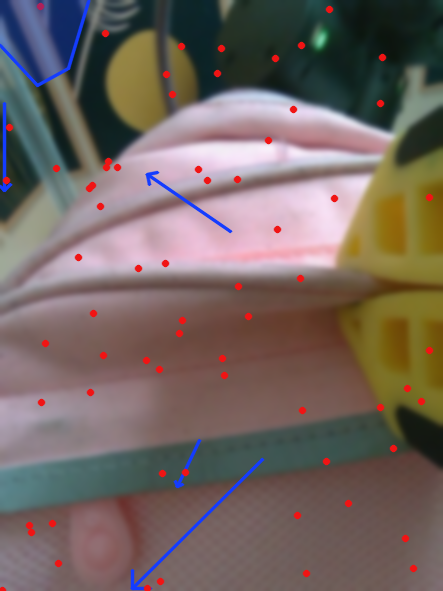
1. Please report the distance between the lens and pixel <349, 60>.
0.181 m
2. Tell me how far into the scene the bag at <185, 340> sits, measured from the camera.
0.097 m
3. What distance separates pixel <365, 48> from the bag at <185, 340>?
0.188 m
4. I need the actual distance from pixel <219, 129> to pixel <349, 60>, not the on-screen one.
0.087 m
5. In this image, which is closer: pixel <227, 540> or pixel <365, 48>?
pixel <227, 540>
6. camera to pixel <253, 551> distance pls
0.089 m
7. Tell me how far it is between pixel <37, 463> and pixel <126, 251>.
0.063 m
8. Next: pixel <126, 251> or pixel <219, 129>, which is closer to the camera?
pixel <126, 251>
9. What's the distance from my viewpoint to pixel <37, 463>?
0.093 m
